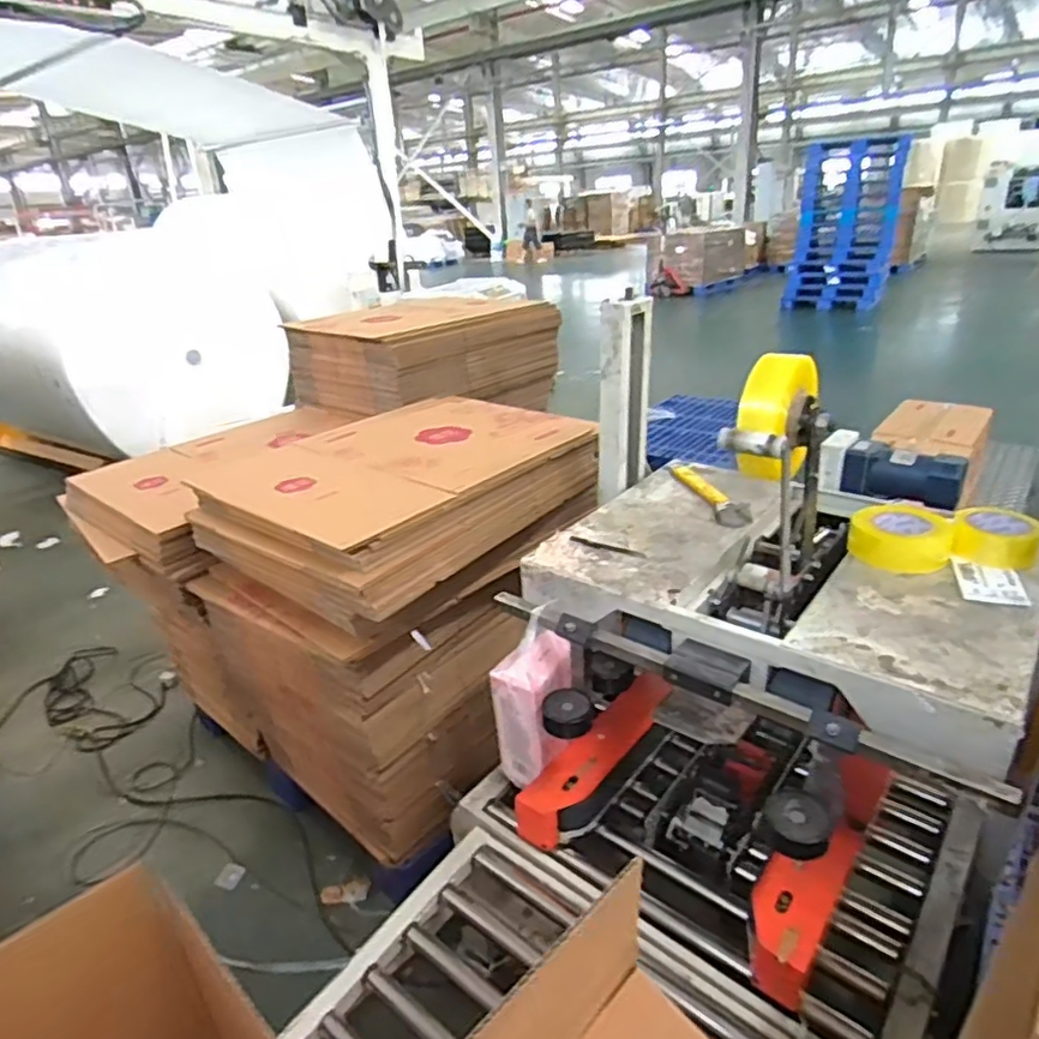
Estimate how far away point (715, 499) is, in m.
1.300
